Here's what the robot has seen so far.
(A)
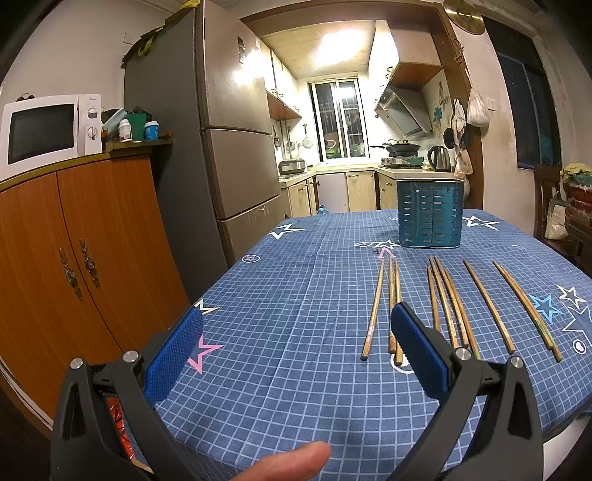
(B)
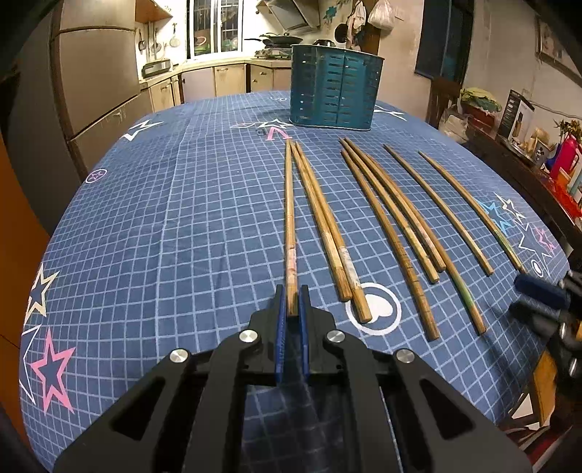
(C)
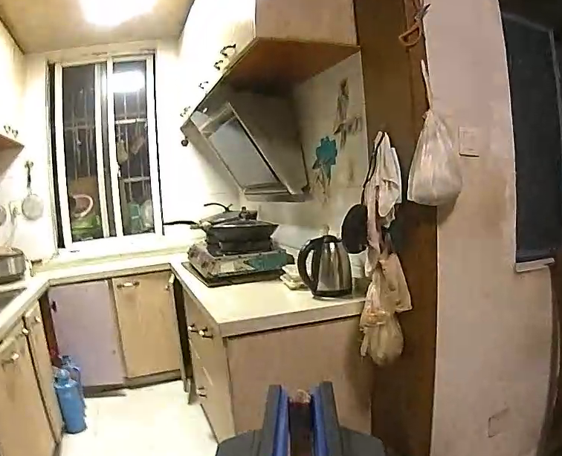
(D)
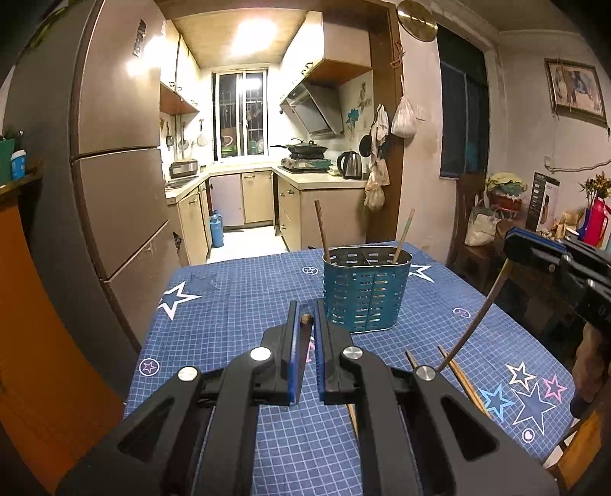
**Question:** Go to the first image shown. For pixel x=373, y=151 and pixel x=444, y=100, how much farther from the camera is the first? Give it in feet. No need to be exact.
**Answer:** 6

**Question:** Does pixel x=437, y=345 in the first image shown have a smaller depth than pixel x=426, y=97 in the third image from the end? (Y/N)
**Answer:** Y

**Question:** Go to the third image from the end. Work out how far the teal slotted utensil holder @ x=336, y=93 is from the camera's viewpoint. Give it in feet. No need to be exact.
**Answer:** 1

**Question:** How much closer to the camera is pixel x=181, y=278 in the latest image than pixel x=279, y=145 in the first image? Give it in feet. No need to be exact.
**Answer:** 8

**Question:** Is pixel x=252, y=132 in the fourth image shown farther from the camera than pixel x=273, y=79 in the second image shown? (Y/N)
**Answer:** Y

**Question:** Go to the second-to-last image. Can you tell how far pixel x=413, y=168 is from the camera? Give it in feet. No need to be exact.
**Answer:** 4

